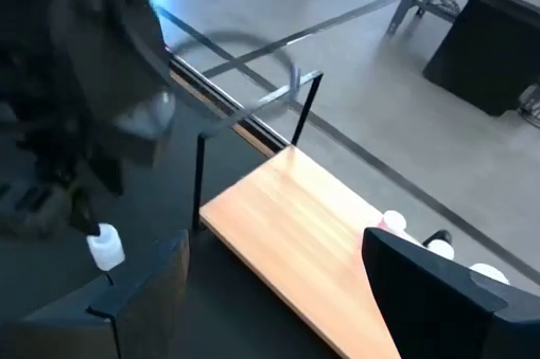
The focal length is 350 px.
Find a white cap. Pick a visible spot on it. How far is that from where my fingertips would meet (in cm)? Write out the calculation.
Where the fingertips would meet: pixel (285, 247), depth: about 10.9 cm
White cap: pixel (106, 248), depth: about 38.2 cm
Ahead = object depth - fingertip depth = 38.2 - 10.9 = 27.3 cm
Right of the fingertips: about -17.2 cm
Down from the fingertips: about 4.8 cm
Straight-line distance = sqrt(ahead^2 + right^2 + down^2) = sqrt(27.3^2 + (-17.2)^2 + 4.8^2) = 32.6 cm
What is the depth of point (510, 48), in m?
2.070
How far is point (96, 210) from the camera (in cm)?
47.0
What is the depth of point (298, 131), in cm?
52.7
